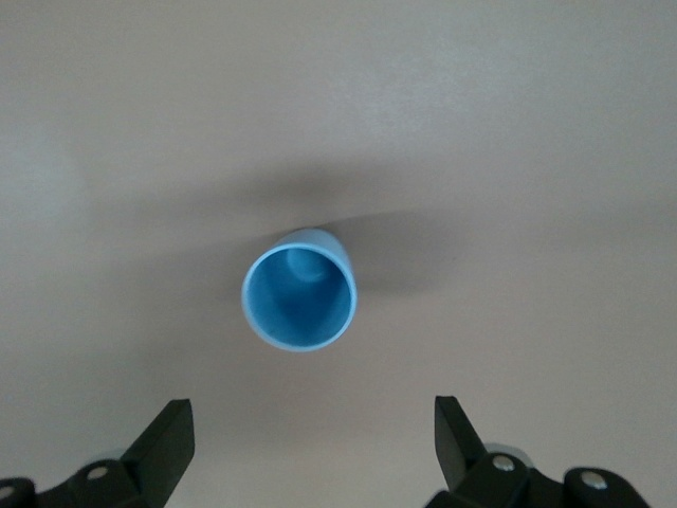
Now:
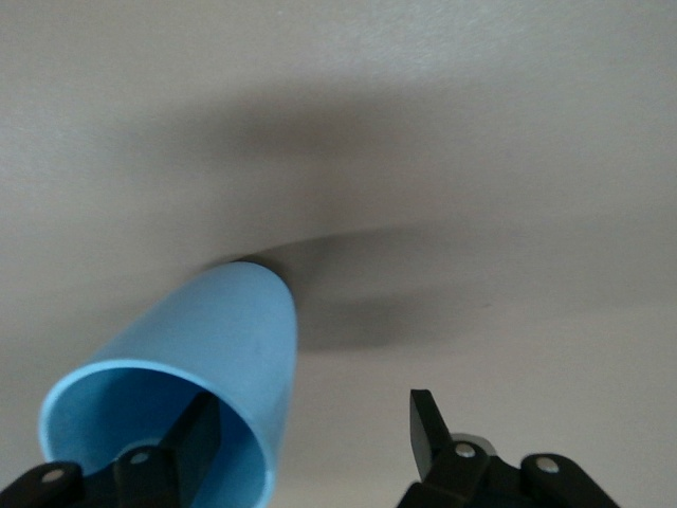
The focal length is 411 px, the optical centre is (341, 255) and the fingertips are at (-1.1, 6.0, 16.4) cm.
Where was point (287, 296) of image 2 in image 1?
[340, 247]
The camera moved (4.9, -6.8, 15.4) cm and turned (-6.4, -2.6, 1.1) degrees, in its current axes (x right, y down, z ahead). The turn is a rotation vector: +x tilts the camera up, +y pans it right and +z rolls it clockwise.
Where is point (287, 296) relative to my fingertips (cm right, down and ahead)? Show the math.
Same point in image 1: (340, 247)
Lens distortion: small
Without the rotation = (340, 247) rotated by (6.4, 2.6, -1.1) degrees = (358, 201)
Shift in y = 201 - 296 = -95 px
Pixels from centre = 201 - 255 = -54 px
Depth = (focal length * move down - pixels from centre * move ahead) / shift = (411 * (-6.8) - (-54) * 15.4) / (-95) = (-2794.8 - (-831.6)) / (-95) = -1963.2 / (-95) = 20.7 cm
Right of the camera = (x - centre x) * depth / focal length = (287 - 341) * 20.7 / 411 = -2.7 cm
Down from the camera = (y - centre y) * depth / focal length = (296 - 255) * 20.7 / 411 = 2.1 cm
From the fingertips = (right, down, depth) - fingertips = (-2.7, 2.1, 20.7) - (-1.1, 6.0, 16.4) = (-1.6, -3.9, 4.3) cm
If I closed now, would that point be between the fingertips? no
